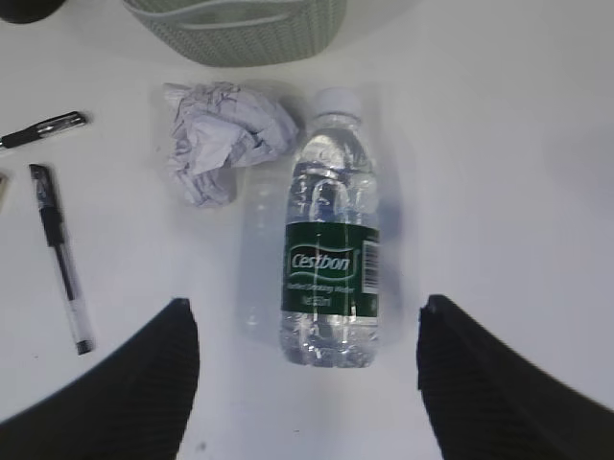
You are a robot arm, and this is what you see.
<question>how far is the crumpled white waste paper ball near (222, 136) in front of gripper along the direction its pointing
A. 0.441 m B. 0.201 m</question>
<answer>B. 0.201 m</answer>
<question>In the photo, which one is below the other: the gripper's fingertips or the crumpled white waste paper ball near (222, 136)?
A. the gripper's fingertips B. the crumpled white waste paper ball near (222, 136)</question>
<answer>A. the gripper's fingertips</answer>
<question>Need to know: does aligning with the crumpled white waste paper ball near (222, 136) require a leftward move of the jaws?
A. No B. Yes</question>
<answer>B. Yes</answer>
